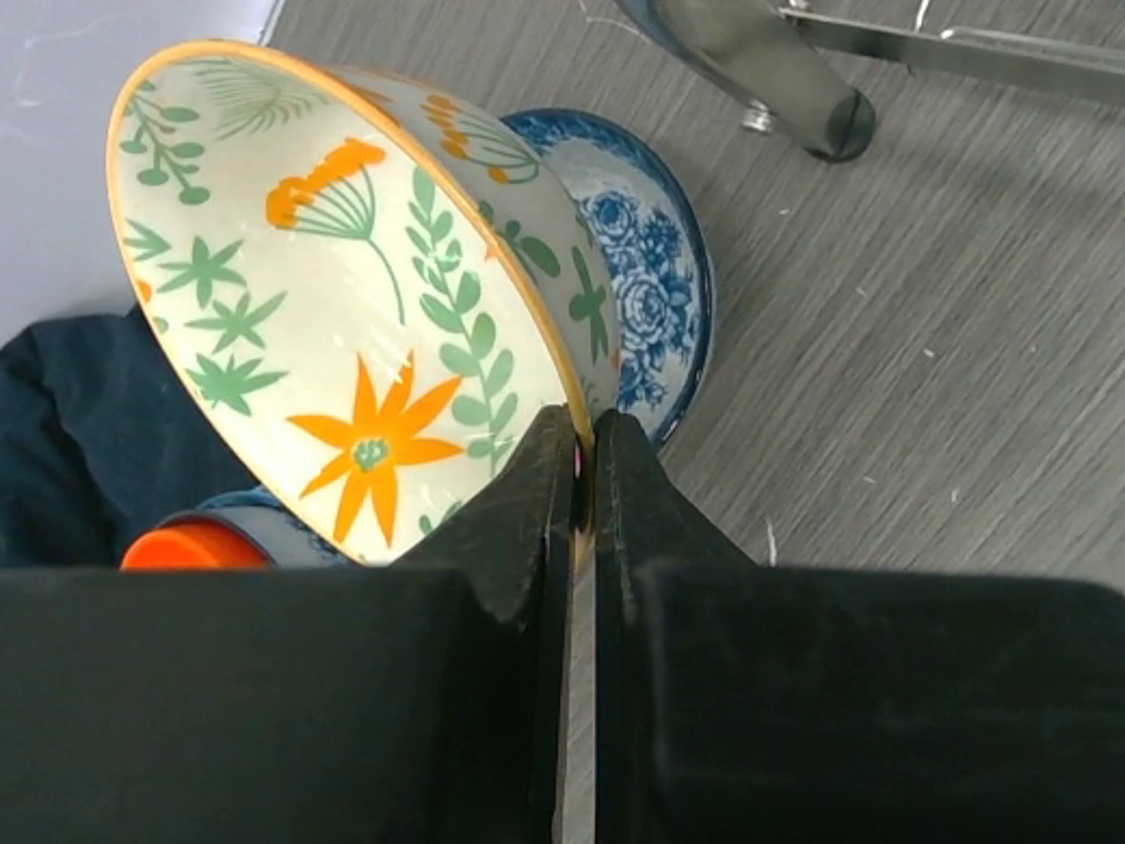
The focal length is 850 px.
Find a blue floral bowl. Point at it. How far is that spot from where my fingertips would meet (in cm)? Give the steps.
Where the fingertips would meet: at (580, 426), depth ≈ 14.9 cm
Blue floral bowl: at (639, 215), depth ≈ 24.3 cm
Forward = object depth − fingertip depth = 24.3 − 14.9 = 9.4 cm
Right of the fingertips ≈ 1.6 cm
Down from the fingertips ≈ -5.0 cm
Straight-line distance = √(forward² + right² + down²) = √(9.4² + 1.6² + (-5.0)²) = 10.8 cm
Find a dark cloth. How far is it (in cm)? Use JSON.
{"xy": [89, 444], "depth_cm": 40.2}
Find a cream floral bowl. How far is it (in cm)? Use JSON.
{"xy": [368, 280], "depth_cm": 18.9}
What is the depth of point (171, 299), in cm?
18.1
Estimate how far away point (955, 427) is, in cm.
24.8
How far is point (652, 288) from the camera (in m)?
0.243
